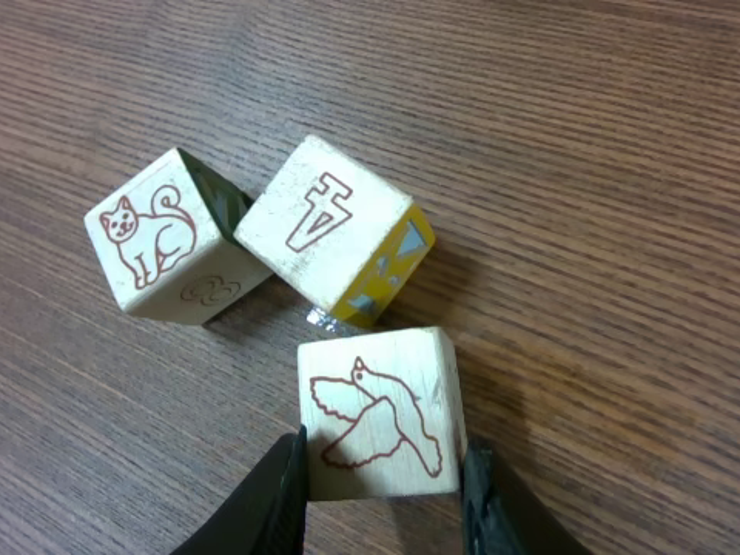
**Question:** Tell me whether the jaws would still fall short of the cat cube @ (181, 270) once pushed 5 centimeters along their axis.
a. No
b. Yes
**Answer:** a

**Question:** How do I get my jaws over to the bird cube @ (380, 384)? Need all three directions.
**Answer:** left: 0.1 centimeters, up: 1.3 centimeters, forward: 0.6 centimeters

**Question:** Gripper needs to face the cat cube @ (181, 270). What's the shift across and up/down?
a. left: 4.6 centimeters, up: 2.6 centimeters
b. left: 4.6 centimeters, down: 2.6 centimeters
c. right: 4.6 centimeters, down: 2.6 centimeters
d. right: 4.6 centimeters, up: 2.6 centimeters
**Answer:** a

